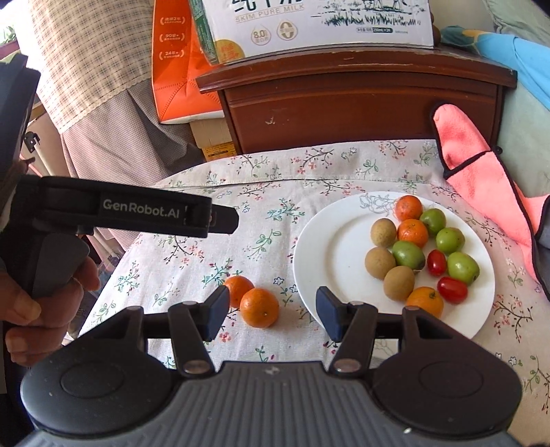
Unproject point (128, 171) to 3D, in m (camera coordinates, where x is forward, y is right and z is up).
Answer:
(0.527, -0.336, 0.142)

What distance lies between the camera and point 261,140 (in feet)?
1.29

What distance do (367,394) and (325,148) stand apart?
1.132ft

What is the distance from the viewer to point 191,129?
53.4 centimetres

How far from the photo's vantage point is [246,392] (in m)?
0.05

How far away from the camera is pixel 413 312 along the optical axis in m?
0.08

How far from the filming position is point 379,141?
33.2 centimetres

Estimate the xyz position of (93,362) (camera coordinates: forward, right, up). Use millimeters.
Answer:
(48, -46, -34)

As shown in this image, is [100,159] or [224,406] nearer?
[224,406]

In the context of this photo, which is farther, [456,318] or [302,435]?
[456,318]

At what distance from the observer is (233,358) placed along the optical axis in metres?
0.20

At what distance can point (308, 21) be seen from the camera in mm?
280

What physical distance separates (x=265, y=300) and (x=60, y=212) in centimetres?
16.0

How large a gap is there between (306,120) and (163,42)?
1.220ft

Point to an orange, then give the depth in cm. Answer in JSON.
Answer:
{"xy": [259, 307], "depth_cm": 19.7}

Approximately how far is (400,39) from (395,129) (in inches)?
5.86

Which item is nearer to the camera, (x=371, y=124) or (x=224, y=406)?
(x=224, y=406)

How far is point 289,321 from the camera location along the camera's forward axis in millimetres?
211
